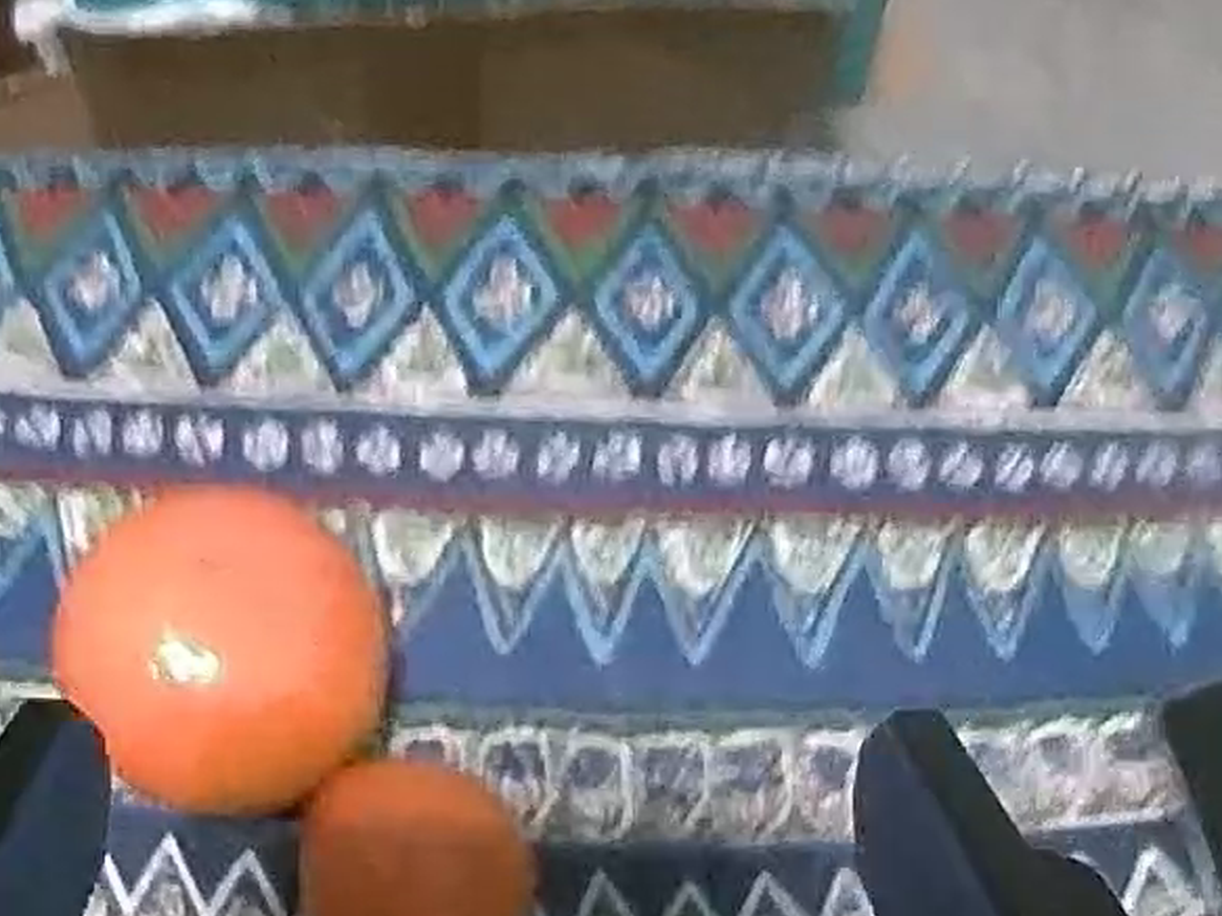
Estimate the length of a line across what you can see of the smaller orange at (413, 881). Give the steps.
True size ≈ 4.2 cm
Edges: (300, 881), (535, 881)
Apparent size = 535 − 300 = 235 px
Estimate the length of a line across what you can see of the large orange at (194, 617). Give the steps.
True size ≈ 6.3 cm
Edges: (112, 524), (329, 771)
Apparent size = √((329 − 112)² + (771 − 524)²) = 329 px
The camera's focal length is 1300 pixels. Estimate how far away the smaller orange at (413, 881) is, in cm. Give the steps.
Distance = focal length × true size / apparent size = 1300 × 4.2 / 235 = 23.2 cm
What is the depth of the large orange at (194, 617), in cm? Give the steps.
Distance = focal length × true size / apparent size = 1300 × 6.3 / 329 = 24.9 cm
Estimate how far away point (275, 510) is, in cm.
24.2
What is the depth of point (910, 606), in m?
0.286
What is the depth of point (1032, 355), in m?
0.311
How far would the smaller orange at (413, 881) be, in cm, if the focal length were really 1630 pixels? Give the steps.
Distance = focal length × true size / apparent size = 1630 × 4.2 / 235 = 29.1 cm
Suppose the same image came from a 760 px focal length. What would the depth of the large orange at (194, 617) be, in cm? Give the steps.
Distance = focal length × true size / apparent size = 760 × 6.3 / 329 = 14.6 cm
